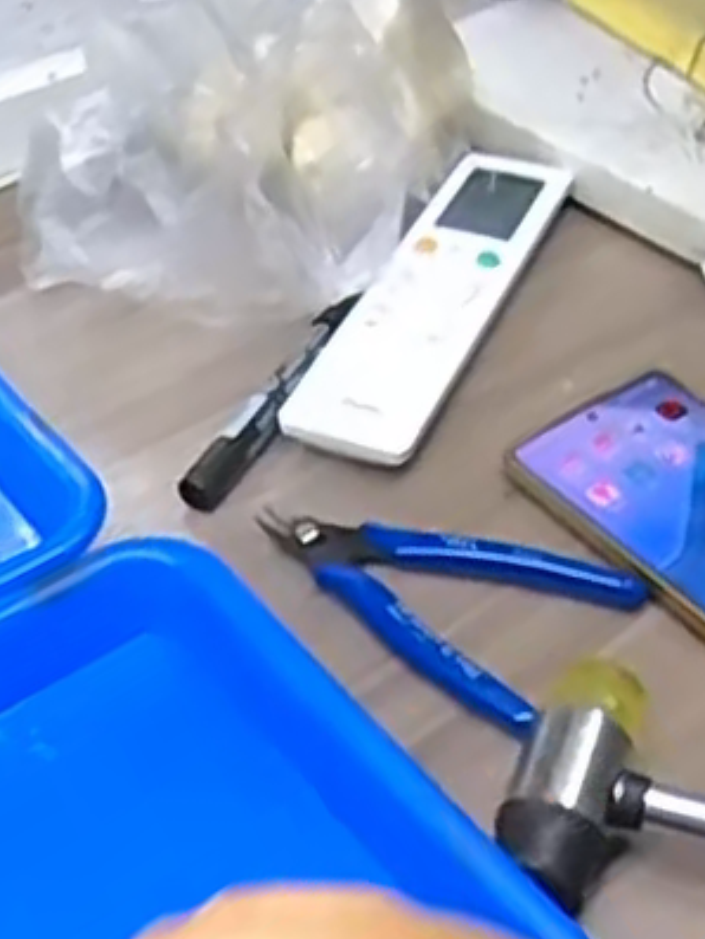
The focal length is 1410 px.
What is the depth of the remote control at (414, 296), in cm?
54.5
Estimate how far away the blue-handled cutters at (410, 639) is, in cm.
45.0
